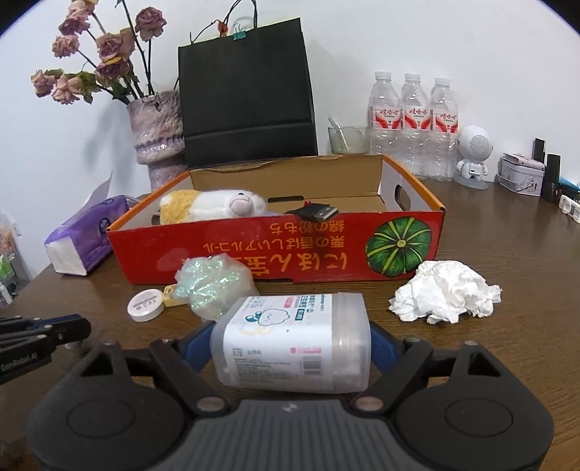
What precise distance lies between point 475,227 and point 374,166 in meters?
0.18

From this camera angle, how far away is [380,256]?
220 millimetres

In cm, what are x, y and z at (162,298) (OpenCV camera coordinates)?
(-12.1, 3.5, 23.2)

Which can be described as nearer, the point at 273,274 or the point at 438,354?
the point at 438,354

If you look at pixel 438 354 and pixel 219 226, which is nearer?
pixel 438 354

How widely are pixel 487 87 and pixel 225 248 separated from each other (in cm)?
64.0

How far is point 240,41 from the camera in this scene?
1.179 feet

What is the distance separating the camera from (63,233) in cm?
26.8

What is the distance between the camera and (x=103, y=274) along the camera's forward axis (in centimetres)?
30.2

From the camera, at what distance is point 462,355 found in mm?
73

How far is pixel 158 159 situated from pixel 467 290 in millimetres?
564

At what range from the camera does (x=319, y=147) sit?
54.1 centimetres

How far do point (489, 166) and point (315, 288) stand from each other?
0.57m

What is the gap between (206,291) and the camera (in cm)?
18.1

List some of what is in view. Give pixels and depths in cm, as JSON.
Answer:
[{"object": "crumpled tissue", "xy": [446, 295], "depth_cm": 18.0}, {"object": "white wipes canister", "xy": [294, 351], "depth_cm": 11.0}, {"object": "red cardboard box", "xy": [276, 246], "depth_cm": 22.3}, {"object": "plush toy", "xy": [210, 207], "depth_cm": 26.3}, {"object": "black USB plug", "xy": [315, 214], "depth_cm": 17.4}]

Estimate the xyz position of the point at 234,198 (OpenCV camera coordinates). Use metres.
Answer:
(-0.058, -0.064, 0.265)

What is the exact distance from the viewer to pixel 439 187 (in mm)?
457
